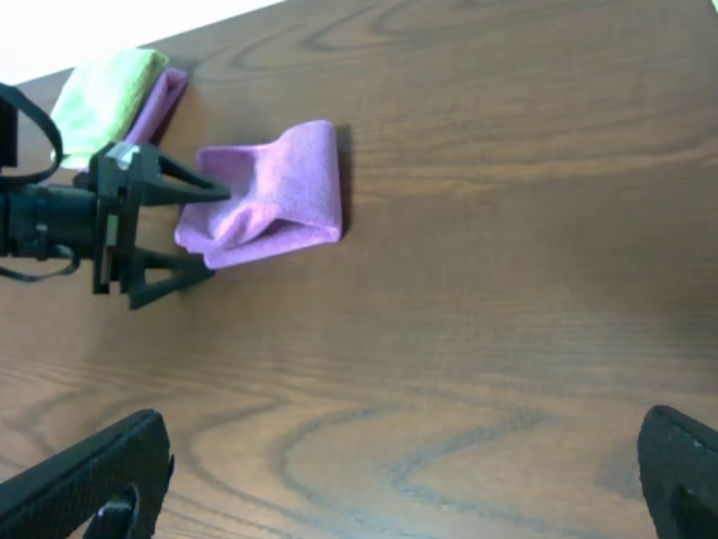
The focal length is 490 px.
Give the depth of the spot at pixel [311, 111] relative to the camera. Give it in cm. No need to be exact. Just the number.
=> 53
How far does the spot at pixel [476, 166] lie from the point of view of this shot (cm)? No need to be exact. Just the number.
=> 41
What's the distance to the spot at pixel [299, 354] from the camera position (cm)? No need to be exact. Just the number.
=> 40
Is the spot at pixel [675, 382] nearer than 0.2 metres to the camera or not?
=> Nope.
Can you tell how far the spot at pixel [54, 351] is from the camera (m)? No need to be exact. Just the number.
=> 0.54
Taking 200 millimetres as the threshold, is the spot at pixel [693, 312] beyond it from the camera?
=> Yep.
